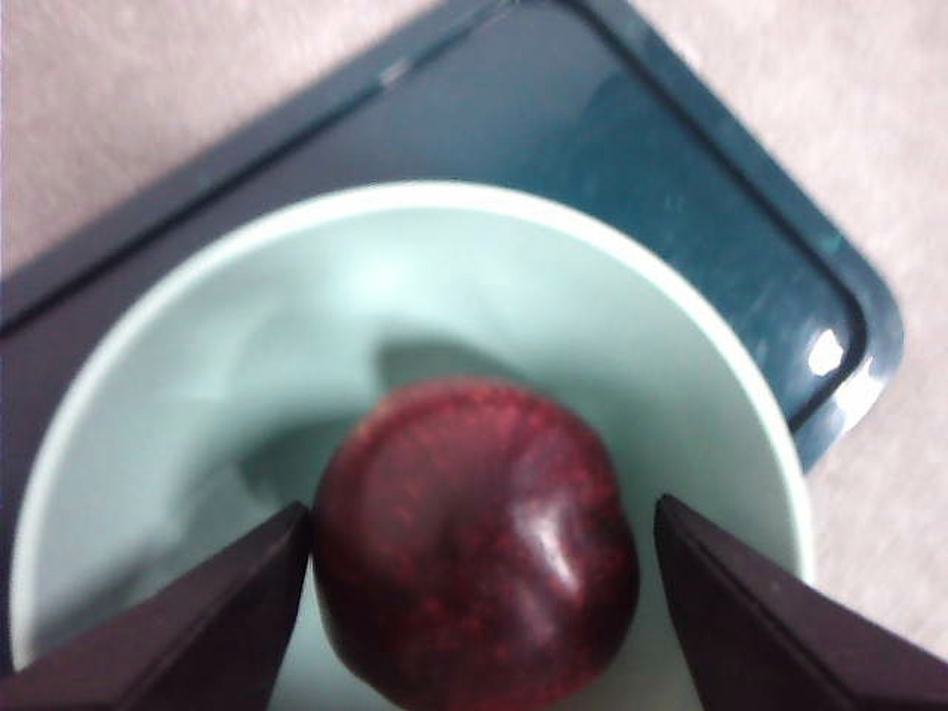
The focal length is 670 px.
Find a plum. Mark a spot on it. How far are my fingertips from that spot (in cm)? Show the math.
Where the fingertips would meet: pixel (490, 517), depth ≈ 12.3 cm
Plum: pixel (474, 550), depth ≈ 9.4 cm
Forward = object depth - fingertip depth = 9.4 - 12.3 = -2.9 cm
Right of the fingertips ≈ -0.2 cm
Down from the fingertips ≈ -0.2 cm
Straight-line distance = √(forward² + right² + down²) = √((-2.9)² + (-0.2)² + (-0.2)²) = 2.9 cm
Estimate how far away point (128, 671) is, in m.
0.073
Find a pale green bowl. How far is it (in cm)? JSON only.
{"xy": [445, 202], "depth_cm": 12.0}
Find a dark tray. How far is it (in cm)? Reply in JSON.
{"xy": [667, 148], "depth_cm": 19.7}
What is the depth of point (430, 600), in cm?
9.4
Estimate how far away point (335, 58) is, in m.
0.187
